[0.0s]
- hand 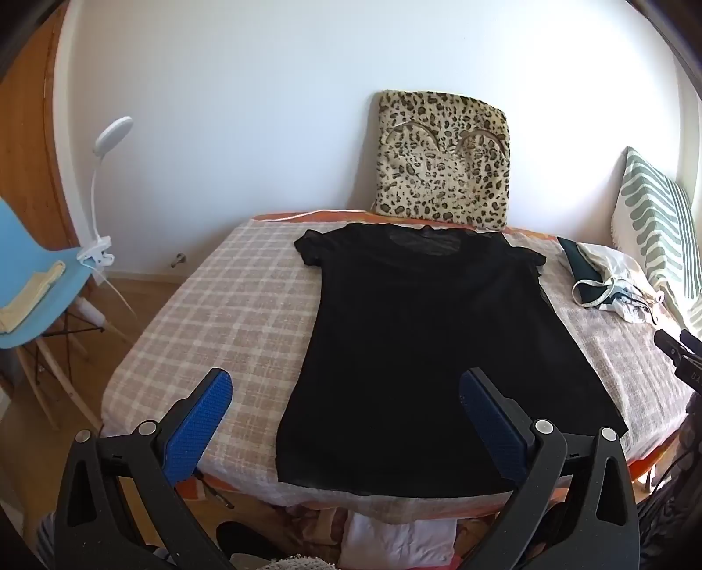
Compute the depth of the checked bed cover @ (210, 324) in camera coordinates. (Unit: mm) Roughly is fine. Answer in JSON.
{"result_mm": 362}

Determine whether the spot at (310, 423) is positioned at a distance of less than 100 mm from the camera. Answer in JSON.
{"result": false}

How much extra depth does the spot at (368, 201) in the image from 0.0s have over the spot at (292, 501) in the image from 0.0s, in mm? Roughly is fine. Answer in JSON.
{"result_mm": 550}

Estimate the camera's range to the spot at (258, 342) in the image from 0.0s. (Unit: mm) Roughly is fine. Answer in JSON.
{"result_mm": 334}

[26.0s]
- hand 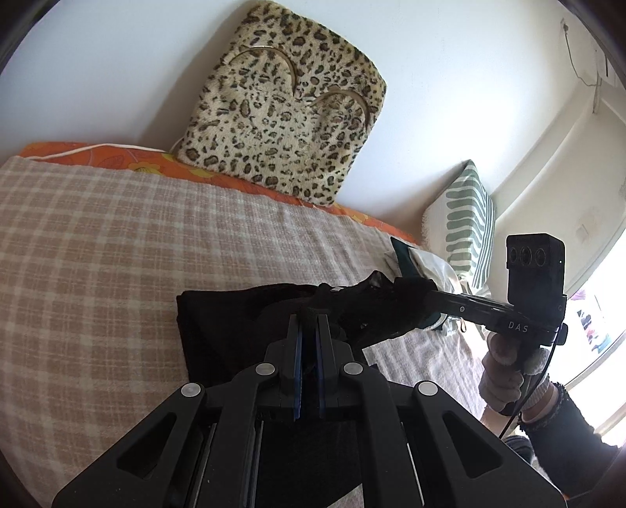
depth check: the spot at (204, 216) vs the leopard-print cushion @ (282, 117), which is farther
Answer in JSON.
{"result": "leopard-print cushion @ (282, 117)"}

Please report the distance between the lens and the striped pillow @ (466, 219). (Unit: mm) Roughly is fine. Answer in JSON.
{"result_mm": 787}

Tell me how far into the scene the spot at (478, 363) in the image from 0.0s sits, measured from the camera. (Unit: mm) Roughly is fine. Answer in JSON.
{"result_mm": 286}

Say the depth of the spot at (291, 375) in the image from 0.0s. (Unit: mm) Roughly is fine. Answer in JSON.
{"result_mm": 292}

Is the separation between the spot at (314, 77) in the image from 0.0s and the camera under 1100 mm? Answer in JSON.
{"result": true}

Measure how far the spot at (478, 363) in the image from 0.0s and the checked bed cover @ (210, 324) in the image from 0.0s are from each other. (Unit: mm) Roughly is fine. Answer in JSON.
{"result_mm": 368}

